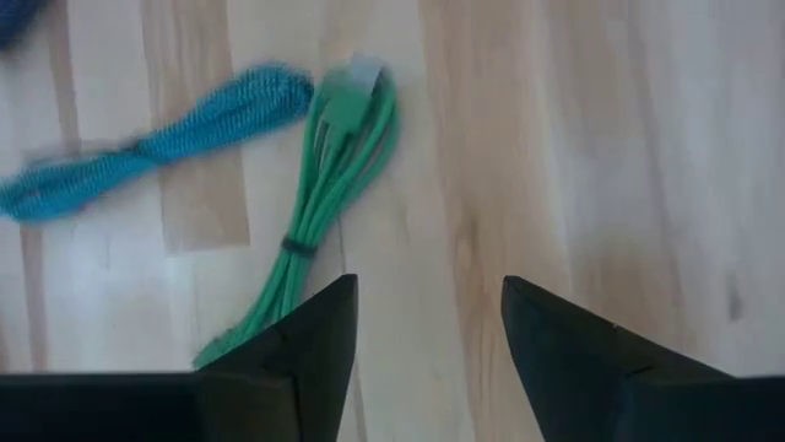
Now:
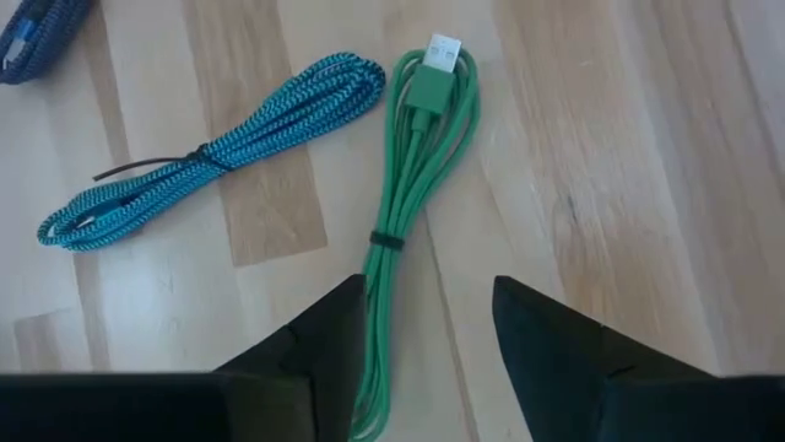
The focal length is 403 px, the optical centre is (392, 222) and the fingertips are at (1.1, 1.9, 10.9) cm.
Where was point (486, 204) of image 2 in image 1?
[395, 220]
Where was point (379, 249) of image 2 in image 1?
[286, 256]
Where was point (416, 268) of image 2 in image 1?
[325, 271]
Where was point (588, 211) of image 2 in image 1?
[488, 230]
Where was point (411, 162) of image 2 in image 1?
[324, 176]
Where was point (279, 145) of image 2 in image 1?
[212, 145]
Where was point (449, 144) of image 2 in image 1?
[364, 160]
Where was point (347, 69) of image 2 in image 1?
[276, 83]
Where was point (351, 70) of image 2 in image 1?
[279, 85]
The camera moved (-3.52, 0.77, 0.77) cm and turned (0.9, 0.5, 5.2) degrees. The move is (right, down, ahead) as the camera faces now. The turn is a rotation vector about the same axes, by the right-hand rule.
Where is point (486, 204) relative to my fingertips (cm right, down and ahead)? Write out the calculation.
Same point in image 1: (395, 220)
Lens distortion: small
Corrected for the turn = (395, 220) rotated by (-0.9, -0.5, -5.2) degrees = (392, 226)
Shift in x = 392 − 486 = -94 px
Pixels from centre = 392 − 392 = 0 px
Depth = (focal length × move right − pixels from centre × move ahead) / shift = (403 × (-3.52) − 0 × 0.77) / (-94) = (-1418.56 − 0) / (-94) = -1418.56 / (-94) = 15.1 cm
Right of the camera = (x − centre x) × depth / focal length = (486 − 392) × 15.1 / 403 = 3.5 cm
Down from the camera = (y − centre y) × depth / focal length = (204 − 222) × 15.1 / 403 = -0.7 cm
From the fingertips = (right, down, depth) − fingertips = (3.5, -0.7, 15.1) − (1.1, 1.9, 10.9) = (2.4, -2.6, 4.2) cm
Between the fingers? no
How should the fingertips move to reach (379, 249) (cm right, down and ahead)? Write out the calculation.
Same point in image 1: (286, 256)
Lens distortion: small
Corrected for the turn = (286, 256) rotated by (-0.9, -0.5, -5.2) degrees = (286, 272)
Shift in x = 286 − 379 = -93 px
Pixels from centre = 286 − 392 = -106 px
Depth = (focal length × move right − pixels from centre × move ahead) / shift = (403 × (-3.52) − (-106) × 0.77) / (-93) = (-1418.56 − (-81.62)) / (-93) = -1336.94 / (-93) = 14.4 cm
Right of the camera = (x − centre x) × depth / focal length = (379 − 392) × 14.4 / 403 = -0.5 cm
Down from the camera = (y − centre y) × depth / focal length = (249 − 222) × 14.4 / 403 = 1.0 cm
From the fingertips = (right, down, depth) − fingertips = (-0.5, 1.0, 14.4) − (1.1, 1.9, 10.9) = (-1.6, -0.9, 3.5) cm
Between the fingers? no
